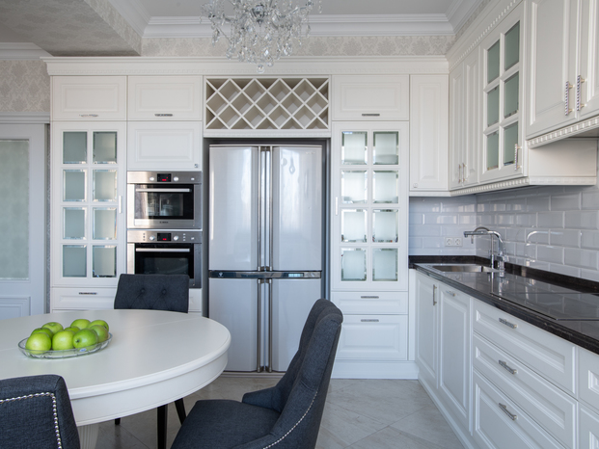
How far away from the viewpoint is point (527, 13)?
77.0 inches

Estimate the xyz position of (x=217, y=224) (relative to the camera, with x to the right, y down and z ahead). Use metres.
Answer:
(-0.66, 0.00, 3.07)

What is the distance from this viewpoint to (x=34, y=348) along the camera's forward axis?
125 cm

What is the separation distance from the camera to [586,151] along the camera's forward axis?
76.8 inches

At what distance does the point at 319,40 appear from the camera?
3319mm

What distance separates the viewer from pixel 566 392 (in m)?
1.29

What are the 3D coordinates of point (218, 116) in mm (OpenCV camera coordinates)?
(-659, -880, 3091)

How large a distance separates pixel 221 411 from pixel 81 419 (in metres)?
0.54

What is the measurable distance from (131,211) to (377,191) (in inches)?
78.3

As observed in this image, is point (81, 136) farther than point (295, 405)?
Yes

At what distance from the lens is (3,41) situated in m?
3.45

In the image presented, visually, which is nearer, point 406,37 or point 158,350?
point 158,350

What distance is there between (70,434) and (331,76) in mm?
2915

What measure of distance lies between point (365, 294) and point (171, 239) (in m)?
1.62

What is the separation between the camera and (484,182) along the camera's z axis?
245 centimetres

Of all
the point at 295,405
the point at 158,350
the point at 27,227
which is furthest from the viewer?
the point at 27,227

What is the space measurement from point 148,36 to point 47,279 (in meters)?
2.41

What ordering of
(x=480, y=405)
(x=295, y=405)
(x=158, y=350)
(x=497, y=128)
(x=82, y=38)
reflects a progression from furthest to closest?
(x=82, y=38)
(x=497, y=128)
(x=480, y=405)
(x=158, y=350)
(x=295, y=405)

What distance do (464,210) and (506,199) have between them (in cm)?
58

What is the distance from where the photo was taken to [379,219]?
3.11m

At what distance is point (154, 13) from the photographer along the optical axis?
3.12m

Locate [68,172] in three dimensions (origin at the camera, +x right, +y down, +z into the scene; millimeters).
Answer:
(-1896, -422, 3083)

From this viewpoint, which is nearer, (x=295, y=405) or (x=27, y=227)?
(x=295, y=405)
